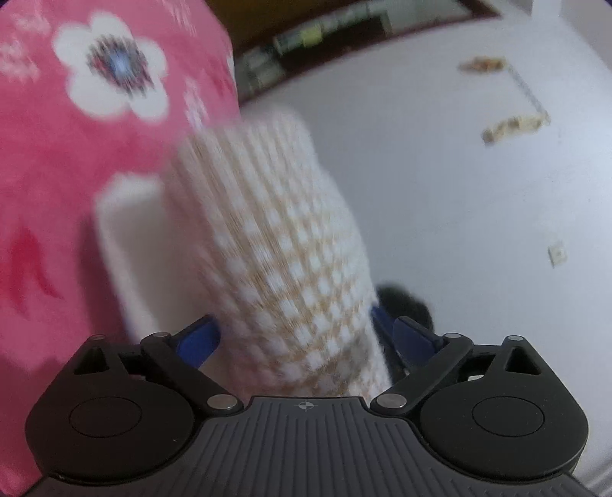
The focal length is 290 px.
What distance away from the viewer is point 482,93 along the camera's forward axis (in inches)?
41.31

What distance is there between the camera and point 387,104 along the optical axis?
123.2 centimetres

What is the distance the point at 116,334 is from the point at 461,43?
6.154 feet

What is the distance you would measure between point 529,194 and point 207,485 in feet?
4.332

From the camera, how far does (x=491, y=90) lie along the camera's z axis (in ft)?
3.389

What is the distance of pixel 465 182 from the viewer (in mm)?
1034

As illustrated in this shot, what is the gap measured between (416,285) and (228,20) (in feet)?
6.514

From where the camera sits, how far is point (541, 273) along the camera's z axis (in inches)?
33.50

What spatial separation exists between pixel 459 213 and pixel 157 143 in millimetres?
1064

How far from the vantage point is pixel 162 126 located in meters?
0.371

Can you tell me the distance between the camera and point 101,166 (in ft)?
0.816

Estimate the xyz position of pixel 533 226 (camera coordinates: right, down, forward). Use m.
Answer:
(0.916, -0.098, 0.891)

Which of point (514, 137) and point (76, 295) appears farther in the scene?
point (514, 137)

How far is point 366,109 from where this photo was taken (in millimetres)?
1271

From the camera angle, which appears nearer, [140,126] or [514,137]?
[140,126]

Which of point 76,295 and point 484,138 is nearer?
point 76,295

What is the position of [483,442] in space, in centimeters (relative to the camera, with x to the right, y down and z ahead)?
(3.7, 4.0, 4.1)
